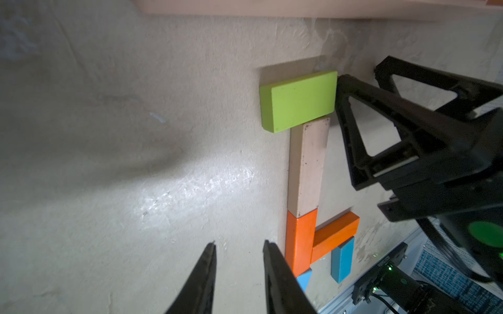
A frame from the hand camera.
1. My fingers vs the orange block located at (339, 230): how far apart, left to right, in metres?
right 0.122 metres
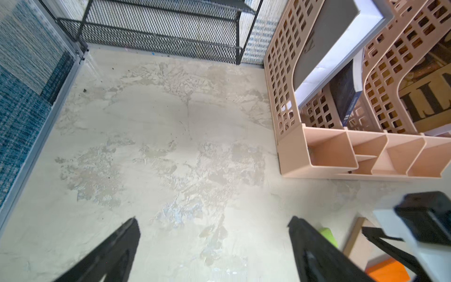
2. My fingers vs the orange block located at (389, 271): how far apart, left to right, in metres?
right 0.299 metres
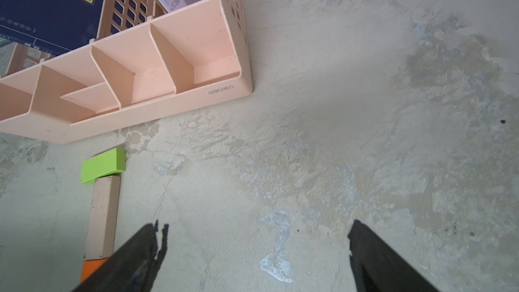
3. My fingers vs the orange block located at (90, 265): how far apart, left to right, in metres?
left 0.194 metres
